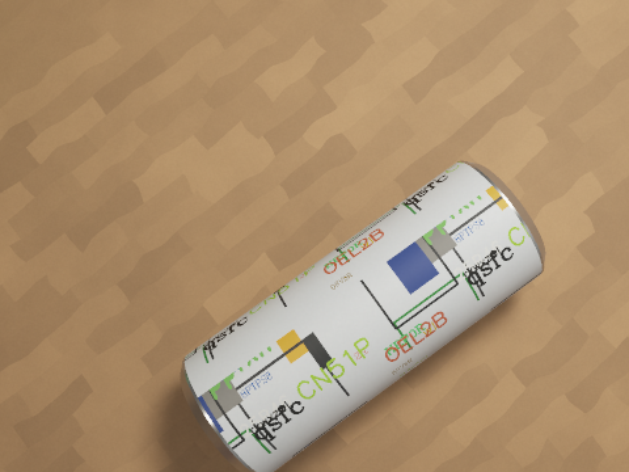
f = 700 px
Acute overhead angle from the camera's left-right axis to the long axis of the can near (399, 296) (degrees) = 35
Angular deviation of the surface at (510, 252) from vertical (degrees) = 61
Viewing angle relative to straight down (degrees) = 9
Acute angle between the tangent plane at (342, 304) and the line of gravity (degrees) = 76
